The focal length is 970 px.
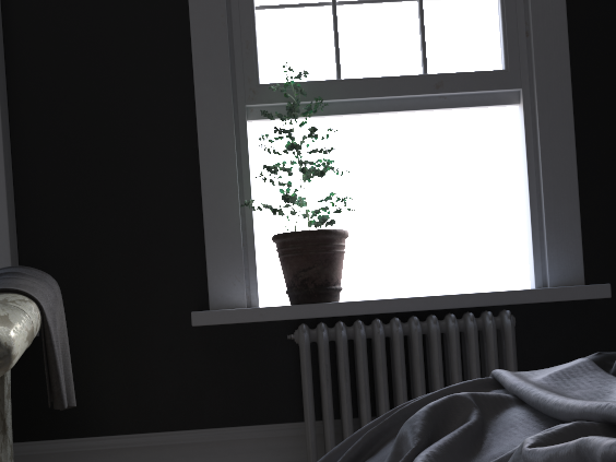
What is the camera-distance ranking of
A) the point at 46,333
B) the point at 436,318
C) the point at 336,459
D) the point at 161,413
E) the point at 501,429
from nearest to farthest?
the point at 501,429
the point at 336,459
the point at 46,333
the point at 436,318
the point at 161,413

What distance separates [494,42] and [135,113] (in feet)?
5.94

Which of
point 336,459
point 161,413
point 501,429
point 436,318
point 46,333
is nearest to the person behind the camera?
point 501,429

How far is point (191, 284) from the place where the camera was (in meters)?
4.83

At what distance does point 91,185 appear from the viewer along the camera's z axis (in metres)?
4.85

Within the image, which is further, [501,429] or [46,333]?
[46,333]

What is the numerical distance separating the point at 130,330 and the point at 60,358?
1208 millimetres

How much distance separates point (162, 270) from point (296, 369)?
832 millimetres

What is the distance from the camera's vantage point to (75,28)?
4.92m

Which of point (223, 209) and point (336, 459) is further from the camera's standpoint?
point (223, 209)

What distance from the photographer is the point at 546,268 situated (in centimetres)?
475

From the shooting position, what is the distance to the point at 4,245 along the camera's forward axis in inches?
184

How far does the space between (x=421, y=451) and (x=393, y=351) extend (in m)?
2.96

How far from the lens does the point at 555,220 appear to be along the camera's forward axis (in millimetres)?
4749

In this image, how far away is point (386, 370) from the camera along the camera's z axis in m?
4.43

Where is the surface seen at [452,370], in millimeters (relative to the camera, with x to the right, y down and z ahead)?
(673, 649, 4454)

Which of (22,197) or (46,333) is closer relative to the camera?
(46,333)

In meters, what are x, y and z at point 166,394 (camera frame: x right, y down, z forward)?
(-0.70, 0.81, 4.78)

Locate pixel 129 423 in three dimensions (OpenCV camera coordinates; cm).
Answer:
(-89, 95, 476)

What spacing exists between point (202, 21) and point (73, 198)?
42.2 inches

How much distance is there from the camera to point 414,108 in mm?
4864

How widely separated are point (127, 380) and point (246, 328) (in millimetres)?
645

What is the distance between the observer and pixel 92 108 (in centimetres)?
489
